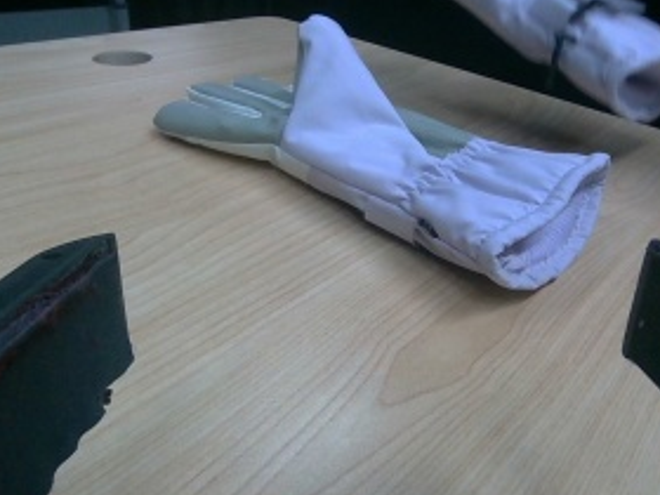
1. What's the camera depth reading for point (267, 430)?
150 mm
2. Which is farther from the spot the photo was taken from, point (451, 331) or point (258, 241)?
Point (258, 241)
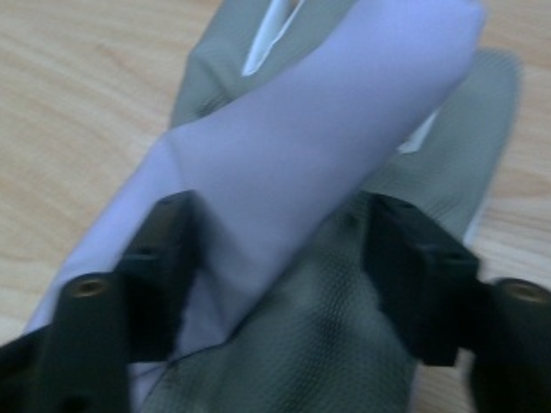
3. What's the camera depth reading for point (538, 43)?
162 mm
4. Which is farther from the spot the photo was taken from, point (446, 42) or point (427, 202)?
Point (427, 202)
